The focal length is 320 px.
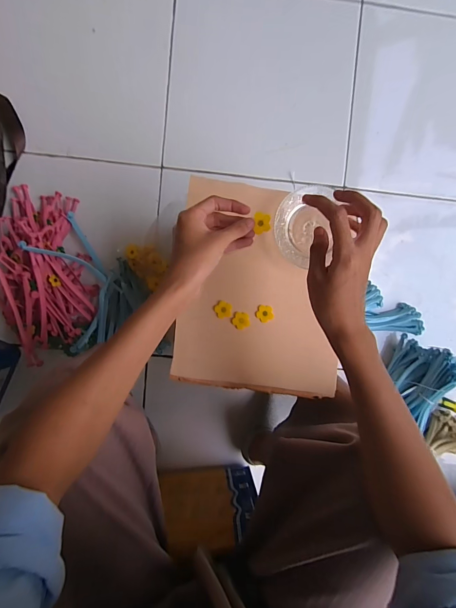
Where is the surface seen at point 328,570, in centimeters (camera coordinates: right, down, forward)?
(10.4, 27.6, 33.1)

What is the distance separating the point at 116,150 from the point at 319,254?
560mm

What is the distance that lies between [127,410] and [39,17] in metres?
0.785

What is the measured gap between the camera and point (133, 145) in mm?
686

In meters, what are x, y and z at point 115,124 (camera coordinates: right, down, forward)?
(-0.234, -0.373, 0.680)

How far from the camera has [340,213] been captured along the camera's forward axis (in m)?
0.291

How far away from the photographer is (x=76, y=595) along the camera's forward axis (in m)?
0.317

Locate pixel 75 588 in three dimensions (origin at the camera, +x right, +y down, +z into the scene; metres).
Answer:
(-0.152, 0.284, 0.317)

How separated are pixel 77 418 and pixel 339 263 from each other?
0.264m

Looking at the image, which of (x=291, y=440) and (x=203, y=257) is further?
(x=291, y=440)

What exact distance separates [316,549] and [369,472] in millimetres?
119

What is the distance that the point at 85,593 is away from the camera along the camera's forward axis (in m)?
0.321

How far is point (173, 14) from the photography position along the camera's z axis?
671mm

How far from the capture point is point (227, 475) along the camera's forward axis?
63.8 cm

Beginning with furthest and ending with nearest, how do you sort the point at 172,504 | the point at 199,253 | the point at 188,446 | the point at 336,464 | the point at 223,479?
1. the point at 188,446
2. the point at 223,479
3. the point at 172,504
4. the point at 336,464
5. the point at 199,253

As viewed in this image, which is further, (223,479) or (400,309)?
(400,309)

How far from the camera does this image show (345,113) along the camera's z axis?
0.703 m

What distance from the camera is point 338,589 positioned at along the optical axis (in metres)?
0.325

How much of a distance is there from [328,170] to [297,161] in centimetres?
6.8

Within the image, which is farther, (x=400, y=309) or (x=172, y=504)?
(x=400, y=309)

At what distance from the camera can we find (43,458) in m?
0.252

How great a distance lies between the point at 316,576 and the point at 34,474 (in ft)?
0.990

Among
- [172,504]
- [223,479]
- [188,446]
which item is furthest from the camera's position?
[188,446]
